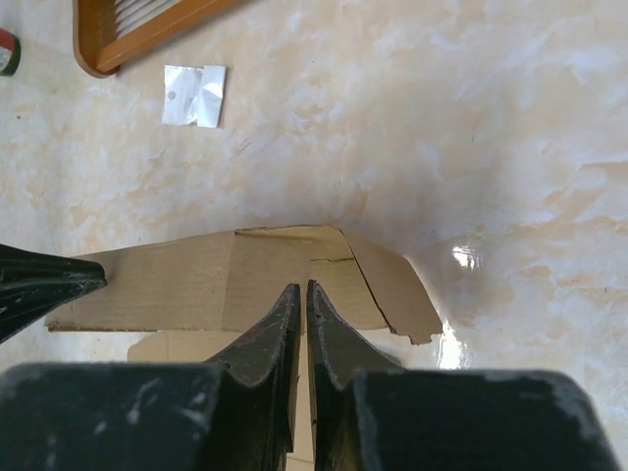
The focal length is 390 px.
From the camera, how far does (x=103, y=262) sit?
0.811ft

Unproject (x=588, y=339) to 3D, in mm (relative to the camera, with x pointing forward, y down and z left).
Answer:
(186, 49, -134)

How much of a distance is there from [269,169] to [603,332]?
228 millimetres

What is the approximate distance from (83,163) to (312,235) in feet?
1.230

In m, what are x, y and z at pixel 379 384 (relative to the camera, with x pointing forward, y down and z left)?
(0.033, 0.013, -0.006)

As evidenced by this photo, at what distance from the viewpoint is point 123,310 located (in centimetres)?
22.3

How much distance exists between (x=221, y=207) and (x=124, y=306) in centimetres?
12.1

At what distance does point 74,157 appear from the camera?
1.465ft

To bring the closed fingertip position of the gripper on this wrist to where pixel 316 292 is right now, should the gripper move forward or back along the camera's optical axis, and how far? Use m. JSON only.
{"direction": "back", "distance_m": 0.020}

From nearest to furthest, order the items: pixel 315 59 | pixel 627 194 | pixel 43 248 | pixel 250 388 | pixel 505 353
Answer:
pixel 250 388, pixel 627 194, pixel 505 353, pixel 315 59, pixel 43 248

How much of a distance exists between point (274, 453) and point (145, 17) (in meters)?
0.432

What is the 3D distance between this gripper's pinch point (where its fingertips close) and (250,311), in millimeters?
40

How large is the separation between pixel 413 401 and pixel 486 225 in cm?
20.1

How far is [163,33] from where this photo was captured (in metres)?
0.330

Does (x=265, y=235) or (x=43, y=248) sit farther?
(x=43, y=248)

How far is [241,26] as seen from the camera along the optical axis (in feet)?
1.025

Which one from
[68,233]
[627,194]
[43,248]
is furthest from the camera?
[43,248]

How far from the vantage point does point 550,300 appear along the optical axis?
0.195 meters

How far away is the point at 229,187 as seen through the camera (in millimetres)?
314

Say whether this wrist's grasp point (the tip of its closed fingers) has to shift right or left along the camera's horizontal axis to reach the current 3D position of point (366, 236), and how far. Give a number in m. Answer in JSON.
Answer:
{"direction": "right", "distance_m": 0.038}

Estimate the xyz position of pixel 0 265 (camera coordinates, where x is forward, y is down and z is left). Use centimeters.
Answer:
(18.9, 1.3, 15.6)

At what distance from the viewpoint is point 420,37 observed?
23.4 cm

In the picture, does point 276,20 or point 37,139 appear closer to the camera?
point 276,20

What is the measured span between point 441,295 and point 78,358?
0.413 metres

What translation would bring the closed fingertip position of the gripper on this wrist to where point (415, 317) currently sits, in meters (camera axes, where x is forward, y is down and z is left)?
(0.037, 0.018, -0.053)

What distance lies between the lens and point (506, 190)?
20.7cm
